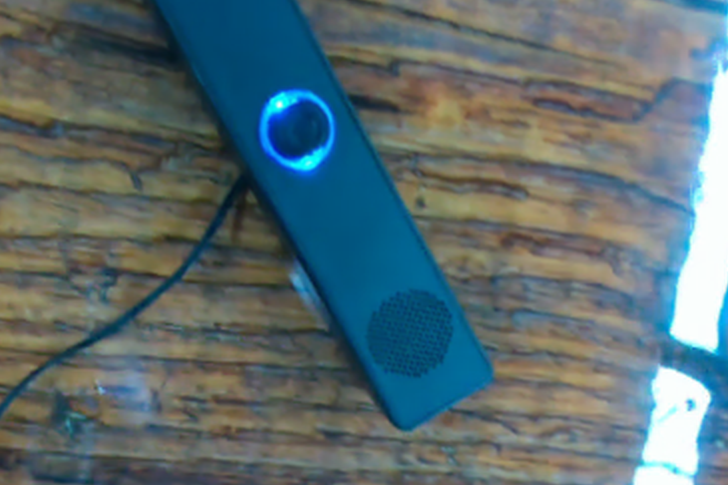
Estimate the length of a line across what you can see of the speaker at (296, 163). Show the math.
True span ≈ 6.0 cm
Edge pixels: (254, 187), (362, 127)
Apparent span = √((362 − 254)² + (187 − 127)²) = 124 px
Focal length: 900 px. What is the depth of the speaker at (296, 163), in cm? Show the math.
Depth = focal length × true span / apparent span = 900 × 6.0 / 124 = 43.5 cm
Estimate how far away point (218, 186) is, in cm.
49.0
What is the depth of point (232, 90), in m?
0.427
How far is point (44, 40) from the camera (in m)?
0.471
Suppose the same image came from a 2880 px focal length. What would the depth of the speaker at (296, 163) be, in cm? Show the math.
Depth = focal length × true span / apparent span = 2880 × 6.0 / 124 = 139.4 cm
